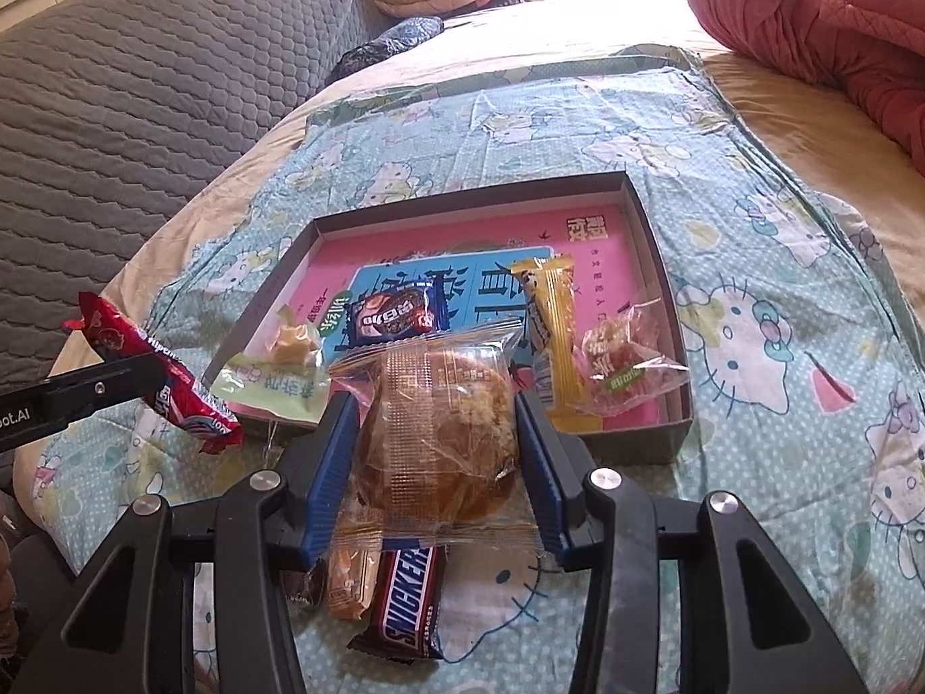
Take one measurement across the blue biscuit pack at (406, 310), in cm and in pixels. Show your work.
True span ≈ 6.6 cm
Endpoints: (347, 322), (446, 302)
Apparent span = √((446 − 347)² + (322 − 302)²) = 101 px
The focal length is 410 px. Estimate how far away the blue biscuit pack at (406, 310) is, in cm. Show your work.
Depth = focal length × true span ÷ apparent span = 410 × 6.6 ÷ 101 = 26.8 cm
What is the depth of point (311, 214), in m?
0.478
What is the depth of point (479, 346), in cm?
12.2
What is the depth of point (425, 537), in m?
0.098
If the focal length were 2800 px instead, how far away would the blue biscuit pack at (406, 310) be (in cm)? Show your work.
Depth = focal length × true span ÷ apparent span = 2800 × 6.6 ÷ 101 = 183.0 cm
